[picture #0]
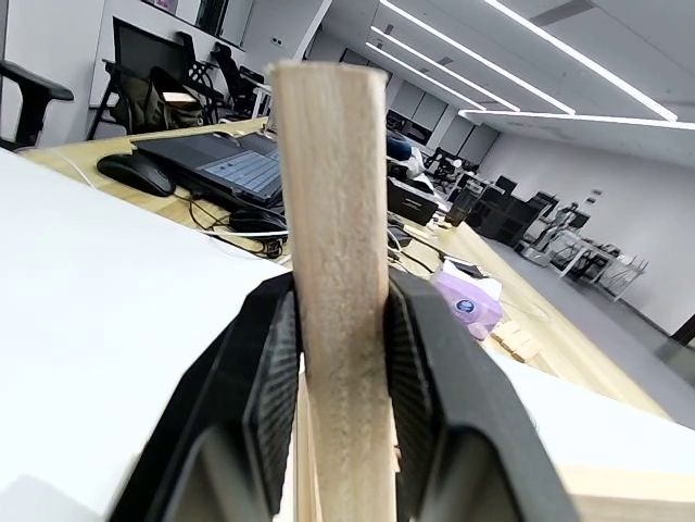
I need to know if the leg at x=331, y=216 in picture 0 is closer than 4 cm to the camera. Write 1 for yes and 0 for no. 0
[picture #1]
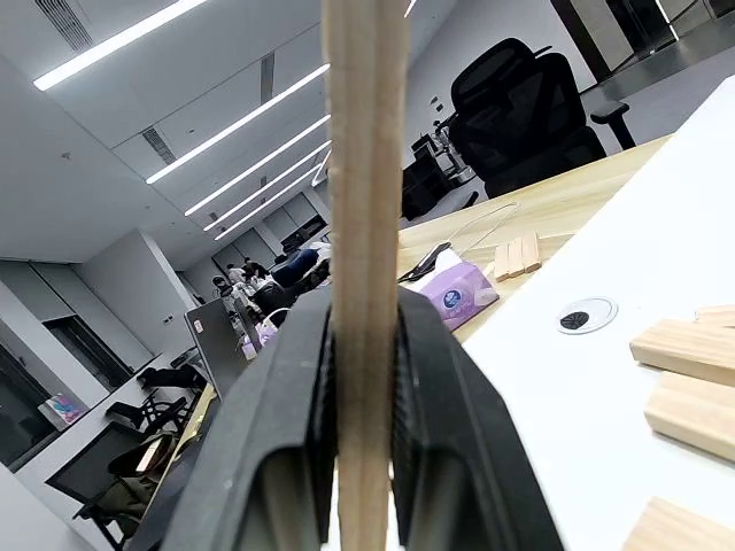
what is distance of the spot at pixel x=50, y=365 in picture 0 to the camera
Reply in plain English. It's about 23.2 cm away.
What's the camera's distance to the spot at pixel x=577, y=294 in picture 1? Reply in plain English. I'd say 41.0 cm.
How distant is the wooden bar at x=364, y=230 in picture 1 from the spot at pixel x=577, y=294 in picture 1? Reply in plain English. Estimated: 43.1 cm.
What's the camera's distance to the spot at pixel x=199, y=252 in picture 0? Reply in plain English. Roughly 43.4 cm from the viewpoint.
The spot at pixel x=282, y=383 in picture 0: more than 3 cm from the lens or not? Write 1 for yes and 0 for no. 1
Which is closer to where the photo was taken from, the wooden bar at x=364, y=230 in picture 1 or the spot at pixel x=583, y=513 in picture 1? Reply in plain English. The wooden bar at x=364, y=230 in picture 1 is nearer.
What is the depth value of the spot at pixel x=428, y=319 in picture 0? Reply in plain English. The spot at pixel x=428, y=319 in picture 0 sits about 6.9 cm away.
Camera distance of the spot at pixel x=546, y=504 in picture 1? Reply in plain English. I'd estimate 4.3 cm.
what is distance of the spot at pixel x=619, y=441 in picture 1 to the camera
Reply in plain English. Estimated at 24.1 cm.
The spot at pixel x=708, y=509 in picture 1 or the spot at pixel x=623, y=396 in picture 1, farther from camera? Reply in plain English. My answer is the spot at pixel x=623, y=396 in picture 1.
